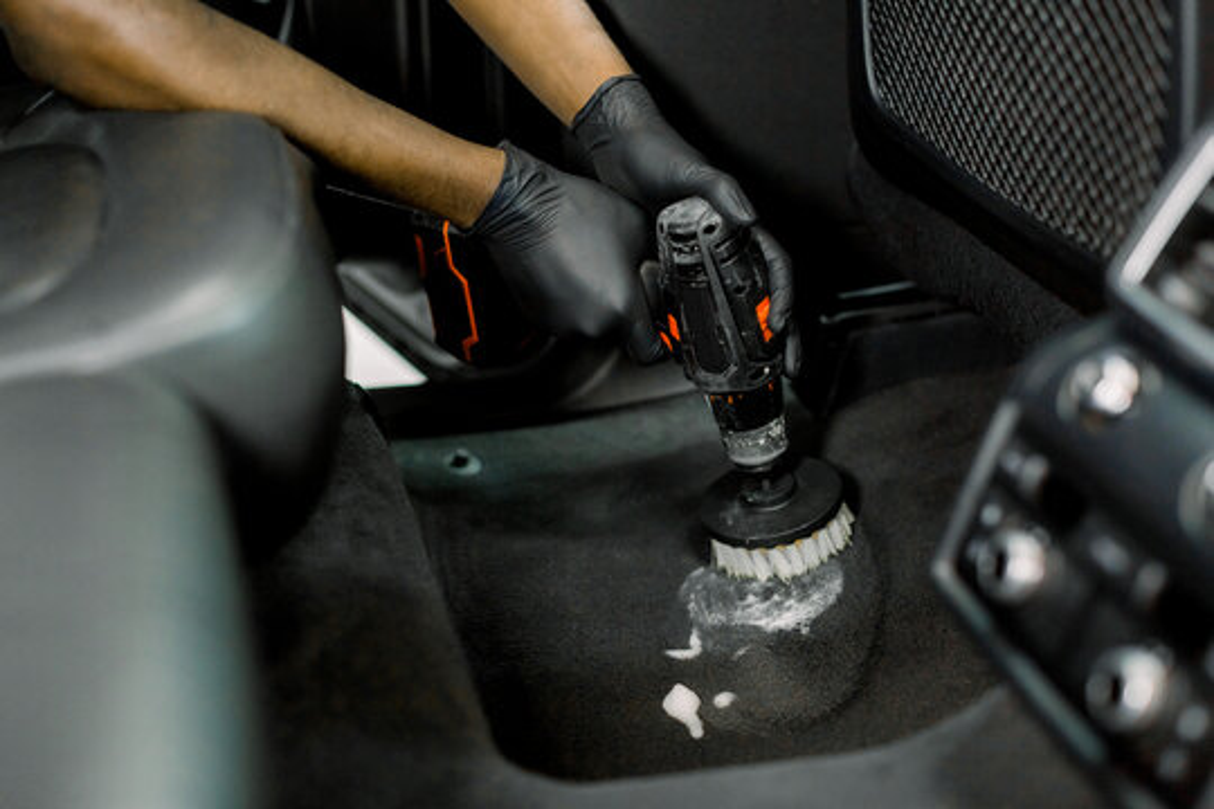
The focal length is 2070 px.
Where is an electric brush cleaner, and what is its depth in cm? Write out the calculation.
Location: (743, 401)
Edge pixels: (684, 203), (792, 576)
Apparent size = sqrt((792 - 684)^2 + (576 - 203)^2) = 388 px
Physical size: about 23.9 cm
Distance from the camera = focal length * physical size / apparent size = 2070 * 23.9 / 388 = 127.5 cm
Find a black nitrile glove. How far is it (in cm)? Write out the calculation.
Location: (673, 178)
Edge pixels: (594, 93), (799, 365)
Apparent size = sqrt((799 - 594)^2 + (365 - 93)^2) = 341 px
Physical size: about 22.7 cm
Distance from the camera = focal length * physical size / apparent size = 2070 * 22.7 / 341 = 137.8 cm
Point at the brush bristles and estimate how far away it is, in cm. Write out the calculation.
Location: (787, 553)
Edge pixels: (718, 567), (850, 533)
Apparent size = sqrt((850 - 718)^2 + (567 - 533)^2) = 136 px
Physical size: about 8.8 cm
Distance from the camera = focal length * physical size / apparent size = 2070 * 8.8 / 136 = 133.9 cm
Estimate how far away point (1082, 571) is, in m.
0.822
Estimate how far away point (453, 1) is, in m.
1.415
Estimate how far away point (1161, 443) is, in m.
0.803
